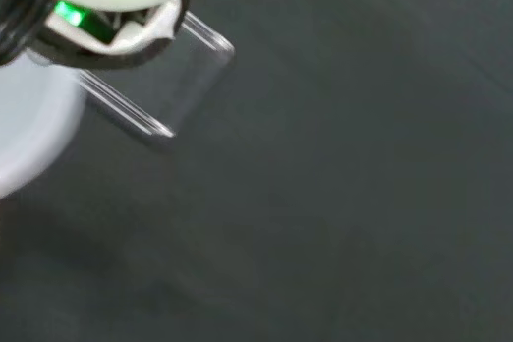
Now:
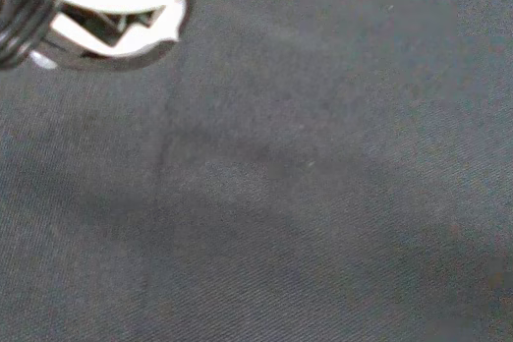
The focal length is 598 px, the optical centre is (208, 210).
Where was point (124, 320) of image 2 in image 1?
out of view
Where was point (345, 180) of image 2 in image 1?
out of view
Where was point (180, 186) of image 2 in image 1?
out of view
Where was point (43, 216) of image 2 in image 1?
out of view
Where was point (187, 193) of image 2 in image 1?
out of view
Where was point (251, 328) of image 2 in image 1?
out of view
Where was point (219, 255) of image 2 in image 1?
out of view
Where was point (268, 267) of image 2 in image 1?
out of view
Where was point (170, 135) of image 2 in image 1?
out of view
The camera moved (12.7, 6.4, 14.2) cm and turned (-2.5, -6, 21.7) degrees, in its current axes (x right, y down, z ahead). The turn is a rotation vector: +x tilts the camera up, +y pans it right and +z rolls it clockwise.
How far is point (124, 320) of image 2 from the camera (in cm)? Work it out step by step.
In image 1: out of view, so can't triangulate
Depth ≈ 14.9 cm
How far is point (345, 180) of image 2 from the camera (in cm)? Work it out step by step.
In image 1: out of view, so can't triangulate
Depth ≈ 18.4 cm
